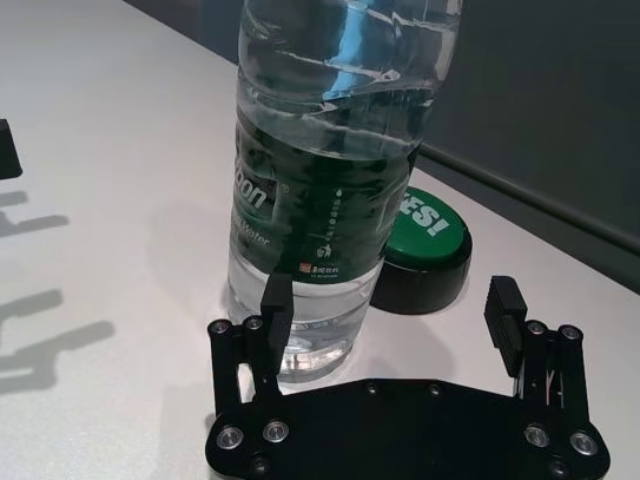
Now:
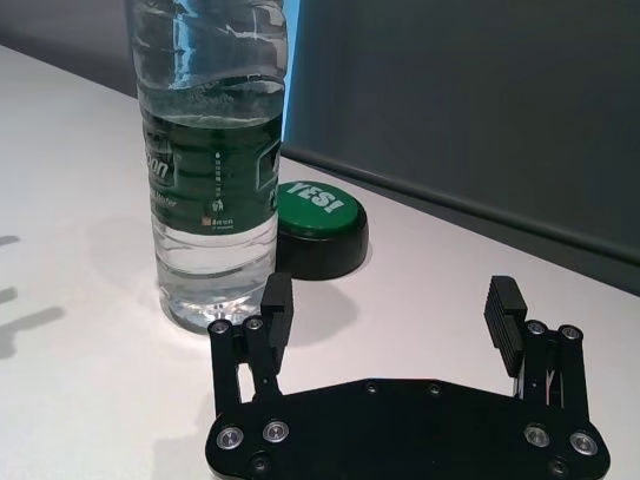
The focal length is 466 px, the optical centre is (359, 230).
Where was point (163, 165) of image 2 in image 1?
[259, 193]
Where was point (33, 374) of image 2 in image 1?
[74, 417]
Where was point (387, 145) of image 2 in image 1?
[463, 123]
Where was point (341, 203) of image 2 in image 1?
[445, 223]
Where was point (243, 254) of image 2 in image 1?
[342, 304]
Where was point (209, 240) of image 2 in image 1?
[305, 288]
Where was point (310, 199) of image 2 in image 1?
[411, 216]
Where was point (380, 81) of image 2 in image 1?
[467, 51]
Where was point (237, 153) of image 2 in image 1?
[363, 192]
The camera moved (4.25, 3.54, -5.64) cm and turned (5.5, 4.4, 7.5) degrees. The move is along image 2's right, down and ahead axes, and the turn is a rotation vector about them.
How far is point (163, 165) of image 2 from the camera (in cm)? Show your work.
In image 1: (259, 193)
Lens distortion: small
With the camera's turn undone = (259, 193) rotated by (-5.5, -4.4, -7.5) degrees = (220, 253)
Parallax in y = 253 - 165 = 88 px
Pixels from centre = 253 - 230 = 23 px
Depth = (focal length * move down - pixels from centre * move ahead) / parallax = (466 * 3.54 - 23 * (-5.64)) / 88 = (1649.64 - (-129.72)) / 88 = 1779.36 / 88 = 20.2 cm
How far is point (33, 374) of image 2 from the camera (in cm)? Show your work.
In image 1: (74, 417)
Lens distortion: small
With the camera's turn undone = (74, 417) rotated by (-5.5, -4.4, -7.5) degrees = (39, 525)
Parallax in y = 525 - 374 = 151 px
Pixels from centre = 525 - 230 = 295 px
Depth = (focal length * move down - pixels from centre * move ahead) / parallax = (466 * 3.54 - 295 * (-5.64)) / 151 = (1649.64 - (-1663.8)) / 151 = 3313.44 / 151 = 21.9 cm
